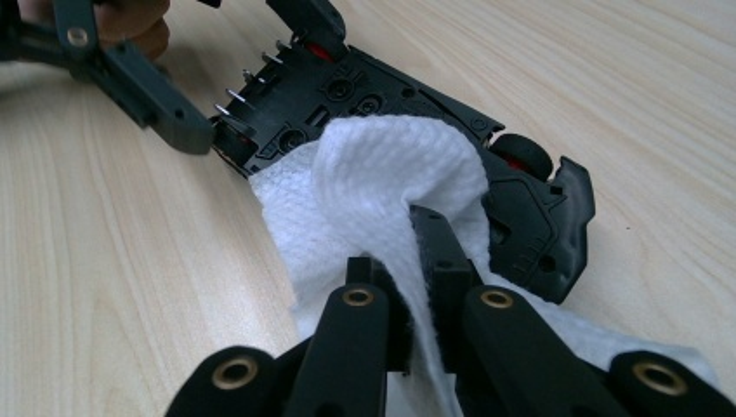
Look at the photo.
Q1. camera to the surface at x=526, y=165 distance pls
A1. Approximately 10.2 cm.

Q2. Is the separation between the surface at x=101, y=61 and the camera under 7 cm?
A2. No.

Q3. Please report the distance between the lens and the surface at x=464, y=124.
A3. Approximately 12.5 cm.

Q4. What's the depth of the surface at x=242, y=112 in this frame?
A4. Approximately 14.6 cm.

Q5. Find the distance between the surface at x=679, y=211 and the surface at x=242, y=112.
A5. Approximately 16.7 cm.

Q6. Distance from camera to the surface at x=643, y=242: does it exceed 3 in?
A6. Yes.

